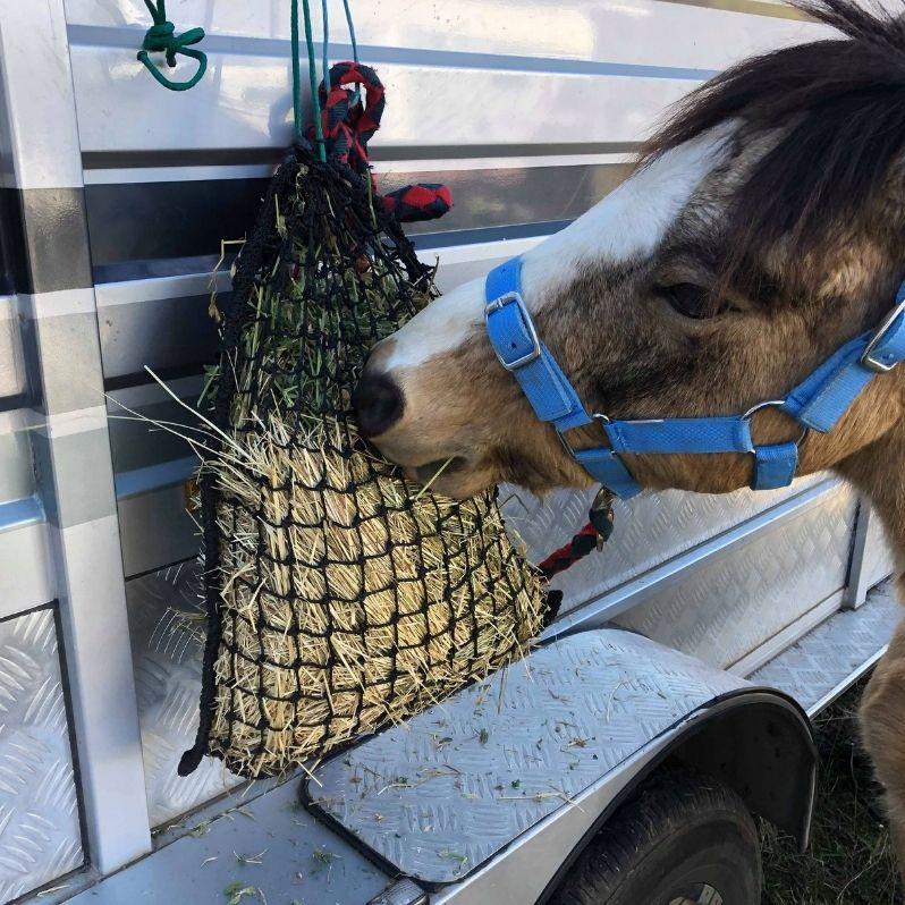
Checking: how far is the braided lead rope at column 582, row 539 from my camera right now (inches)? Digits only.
57.7
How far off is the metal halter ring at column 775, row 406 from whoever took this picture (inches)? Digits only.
47.0
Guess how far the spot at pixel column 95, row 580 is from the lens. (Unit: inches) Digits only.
47.1
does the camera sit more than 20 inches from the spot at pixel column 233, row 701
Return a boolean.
True
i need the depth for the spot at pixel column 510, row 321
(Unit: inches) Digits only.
47.1
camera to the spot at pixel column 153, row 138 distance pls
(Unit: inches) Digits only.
45.9
